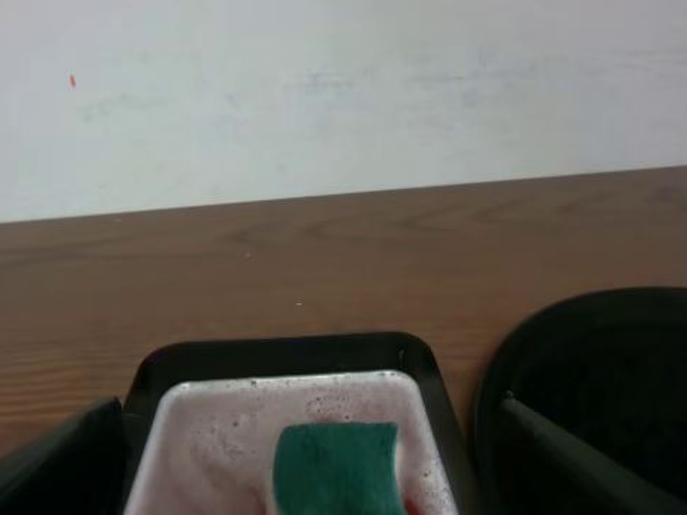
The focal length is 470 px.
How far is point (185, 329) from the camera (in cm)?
38.9
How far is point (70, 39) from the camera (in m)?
0.487
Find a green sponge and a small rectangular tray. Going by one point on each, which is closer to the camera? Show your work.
Green sponge: pixel (338, 461), depth ≈ 23.7 cm
Small rectangular tray: pixel (276, 358), depth ≈ 31.7 cm
Comparison: 23.7 < 31.7
Answer: green sponge
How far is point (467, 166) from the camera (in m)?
0.612
